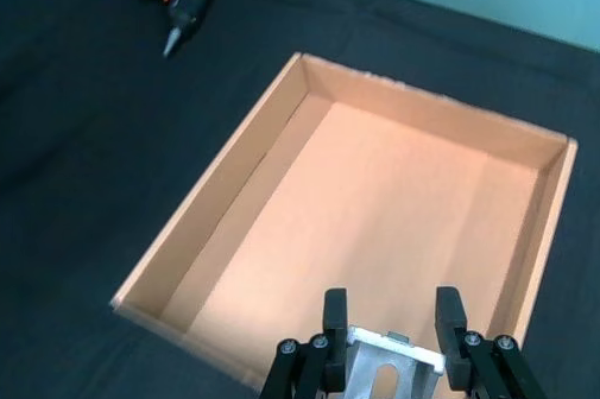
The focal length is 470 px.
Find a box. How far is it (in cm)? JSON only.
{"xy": [383, 189], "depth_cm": 32.0}
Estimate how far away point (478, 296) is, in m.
0.276
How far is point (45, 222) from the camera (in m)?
0.319
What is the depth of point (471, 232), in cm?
30.0
